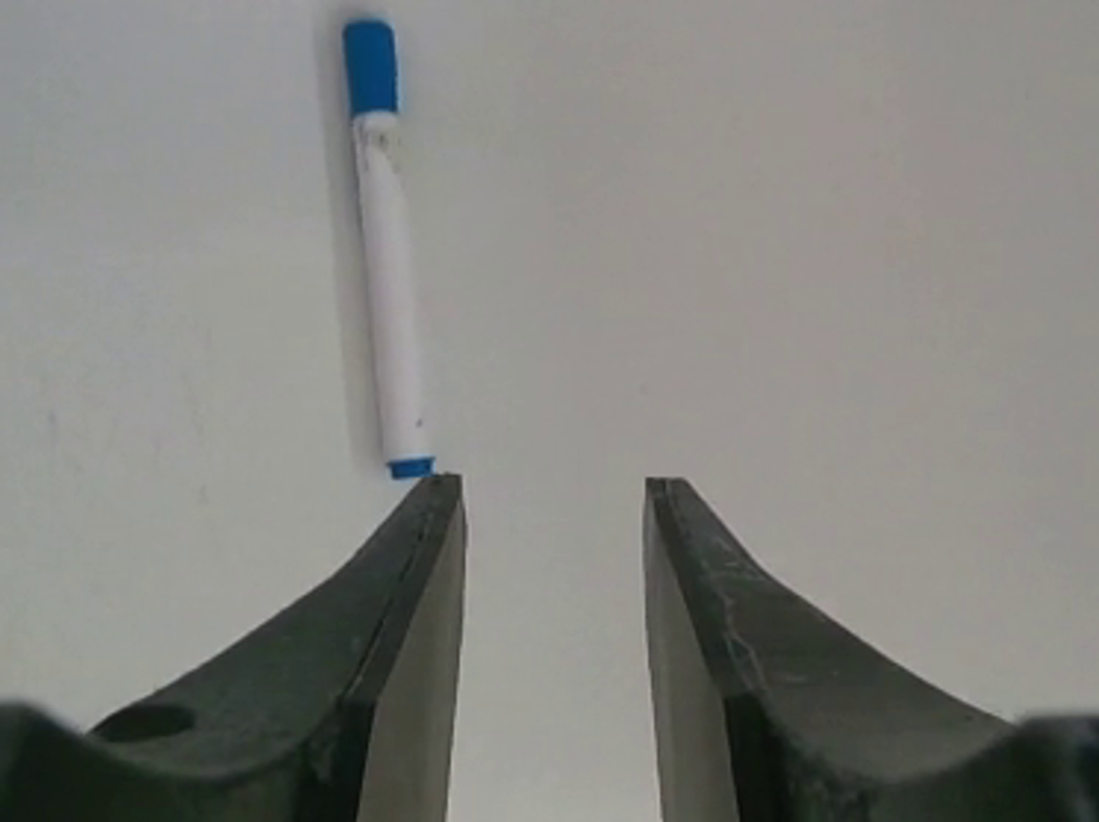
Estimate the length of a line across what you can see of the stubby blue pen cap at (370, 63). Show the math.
Real size ≈ 2.9 cm
Edges: (366, 18), (375, 109)
Apparent size = sqrt((375 - 366)^2 + (109 - 18)^2) = 91 px
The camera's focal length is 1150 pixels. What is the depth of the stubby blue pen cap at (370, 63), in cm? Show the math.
Depth = focal length * real size / apparent size = 1150 * 2.9 / 91 = 36.6 cm
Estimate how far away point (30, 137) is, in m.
0.34
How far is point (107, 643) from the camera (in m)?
0.33
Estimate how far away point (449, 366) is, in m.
0.36
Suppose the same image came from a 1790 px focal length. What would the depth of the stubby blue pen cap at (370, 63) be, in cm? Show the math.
Depth = focal length * real size / apparent size = 1790 * 2.9 / 91 = 57.0 cm
